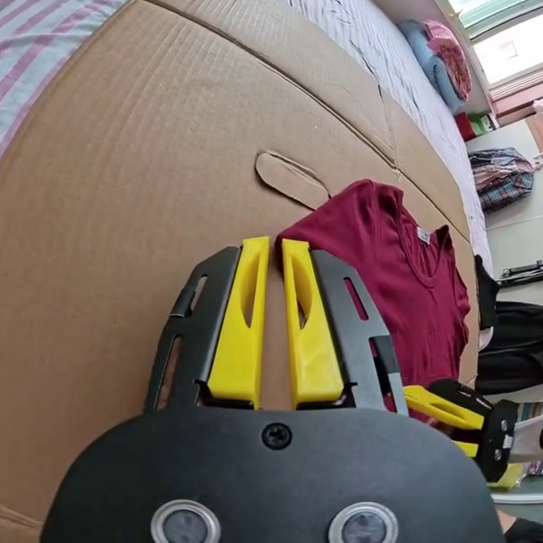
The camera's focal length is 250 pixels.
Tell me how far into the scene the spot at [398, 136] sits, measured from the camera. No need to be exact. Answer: ~0.55 meters
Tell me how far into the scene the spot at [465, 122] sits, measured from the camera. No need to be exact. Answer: ~2.12 meters
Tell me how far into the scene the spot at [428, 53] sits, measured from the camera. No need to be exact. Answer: ~1.18 meters
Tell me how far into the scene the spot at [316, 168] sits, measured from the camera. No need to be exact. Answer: ~0.32 meters
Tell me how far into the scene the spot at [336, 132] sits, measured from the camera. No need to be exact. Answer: ~0.37 meters
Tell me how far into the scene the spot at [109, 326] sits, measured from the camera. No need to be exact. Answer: ~0.16 meters
